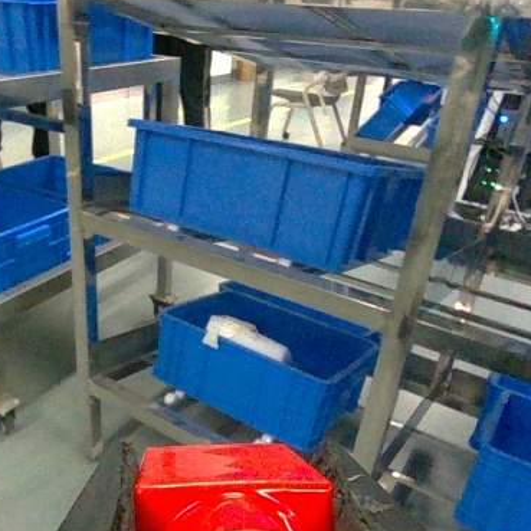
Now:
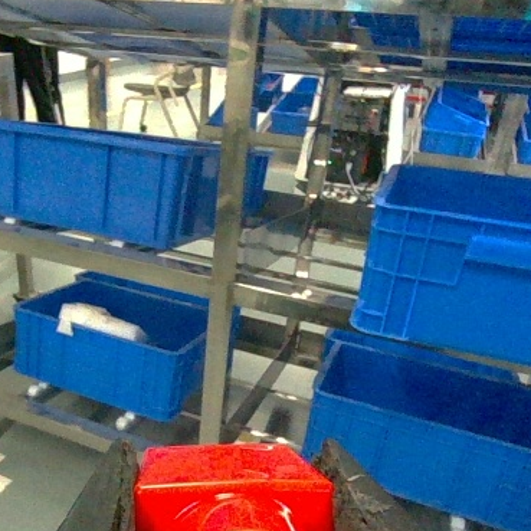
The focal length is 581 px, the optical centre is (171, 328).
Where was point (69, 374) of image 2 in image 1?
[209, 387]
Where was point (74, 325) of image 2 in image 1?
[220, 339]
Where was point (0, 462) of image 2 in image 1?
hidden
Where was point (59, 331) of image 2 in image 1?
[205, 343]
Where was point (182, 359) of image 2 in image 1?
[331, 388]
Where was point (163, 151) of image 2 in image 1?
[349, 170]
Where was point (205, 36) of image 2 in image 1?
[403, 47]
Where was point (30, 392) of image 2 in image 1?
[167, 399]
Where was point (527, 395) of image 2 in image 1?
out of view
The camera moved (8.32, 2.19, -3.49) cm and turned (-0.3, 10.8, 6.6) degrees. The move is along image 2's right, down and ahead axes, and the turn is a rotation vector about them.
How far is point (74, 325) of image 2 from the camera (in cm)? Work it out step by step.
In image 1: (220, 339)
Lens distortion: small
Without the rotation = (220, 339) rotated by (0.3, -10.8, -6.6) degrees = (111, 337)
Shift in x = 111 - 74 = 37 px
Pixels from centre = 111 - 171 = -60 px
Depth = (focal length * move right - pixels from centre * move ahead) / shift = (581 * 8.32 - (-60) * (-3.49)) / 37 = (4833.92 - 209.4) / 37 = 4624.52 / 37 = 125.0 cm
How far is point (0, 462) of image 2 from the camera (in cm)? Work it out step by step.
In image 1: hidden, so can't triangulate
Depth: about 149.9 cm
